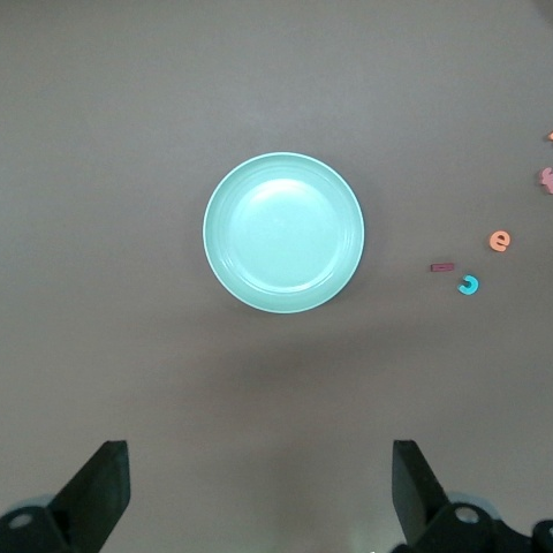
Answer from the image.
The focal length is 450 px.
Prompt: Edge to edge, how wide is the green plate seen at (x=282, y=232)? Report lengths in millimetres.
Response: Approximately 198 millimetres

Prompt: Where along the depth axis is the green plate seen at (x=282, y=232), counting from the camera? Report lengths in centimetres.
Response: Approximately 56.5 centimetres

